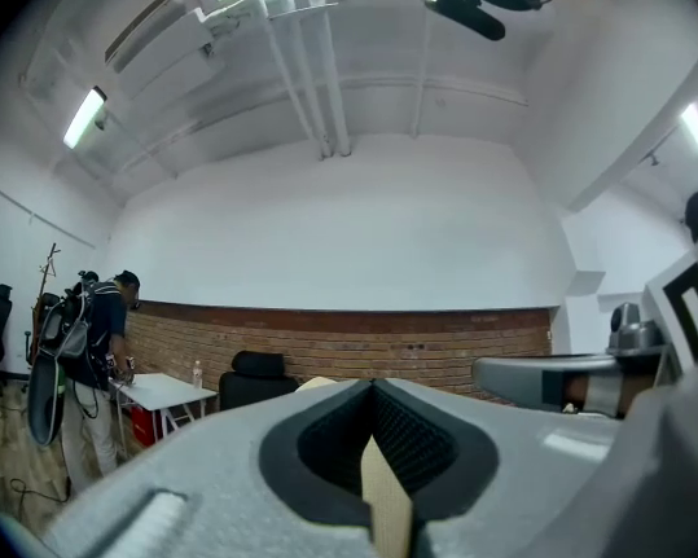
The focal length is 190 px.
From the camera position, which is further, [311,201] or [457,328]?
[311,201]

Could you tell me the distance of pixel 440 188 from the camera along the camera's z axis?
4.503ft

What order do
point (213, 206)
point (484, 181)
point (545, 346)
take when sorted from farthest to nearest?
1. point (213, 206)
2. point (484, 181)
3. point (545, 346)

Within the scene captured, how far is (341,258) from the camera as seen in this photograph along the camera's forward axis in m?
1.32

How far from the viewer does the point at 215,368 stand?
53.10 inches

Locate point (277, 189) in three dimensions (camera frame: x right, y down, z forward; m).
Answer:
(-0.627, -0.775, 1.596)

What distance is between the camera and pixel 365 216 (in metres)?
1.38

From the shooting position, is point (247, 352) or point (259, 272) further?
point (259, 272)

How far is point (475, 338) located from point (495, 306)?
0.26 m

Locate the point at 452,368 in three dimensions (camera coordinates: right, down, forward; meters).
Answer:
(0.672, 0.591, 1.097)

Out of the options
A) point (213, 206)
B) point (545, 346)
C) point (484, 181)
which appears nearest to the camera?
point (545, 346)

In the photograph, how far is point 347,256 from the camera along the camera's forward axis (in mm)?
1314

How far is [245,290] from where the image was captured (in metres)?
1.37

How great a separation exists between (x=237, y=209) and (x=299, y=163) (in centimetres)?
69.1

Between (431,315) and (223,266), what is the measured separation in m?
1.63

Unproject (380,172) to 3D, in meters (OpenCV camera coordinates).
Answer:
(0.242, -0.882, 1.491)

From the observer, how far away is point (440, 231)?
49.99 inches

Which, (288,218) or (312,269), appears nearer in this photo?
(312,269)

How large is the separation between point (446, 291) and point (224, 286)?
160.7cm

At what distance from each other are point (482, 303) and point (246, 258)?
172.3 cm

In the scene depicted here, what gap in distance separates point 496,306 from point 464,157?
53.86 inches

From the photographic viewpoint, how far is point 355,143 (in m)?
1.64

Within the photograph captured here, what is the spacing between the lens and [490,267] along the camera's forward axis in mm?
1143
